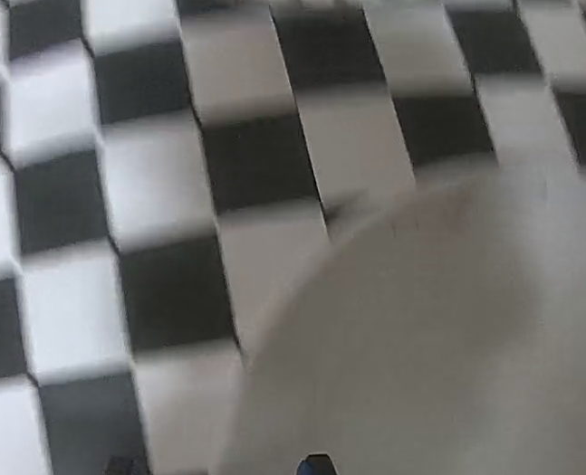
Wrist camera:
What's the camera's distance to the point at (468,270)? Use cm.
20.1 cm.

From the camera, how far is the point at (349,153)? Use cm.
22.9 cm.

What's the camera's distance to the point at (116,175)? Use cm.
21.7 cm.

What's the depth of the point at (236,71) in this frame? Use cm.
23.1 cm.

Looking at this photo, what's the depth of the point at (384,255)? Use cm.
19.9 cm.

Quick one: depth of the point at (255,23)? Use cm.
23.7 cm.

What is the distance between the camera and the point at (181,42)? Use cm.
23.2 cm.

